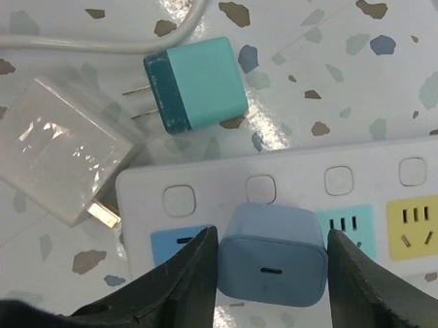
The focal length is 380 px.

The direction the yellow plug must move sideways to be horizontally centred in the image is left.
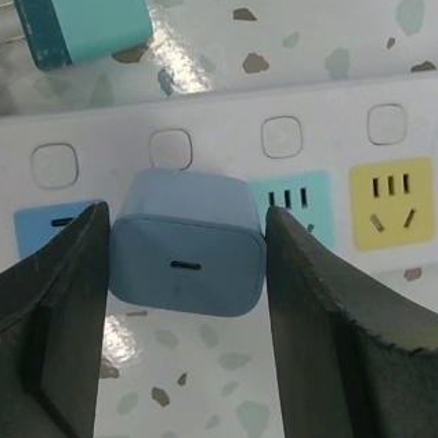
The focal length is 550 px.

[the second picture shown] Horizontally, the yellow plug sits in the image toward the right.
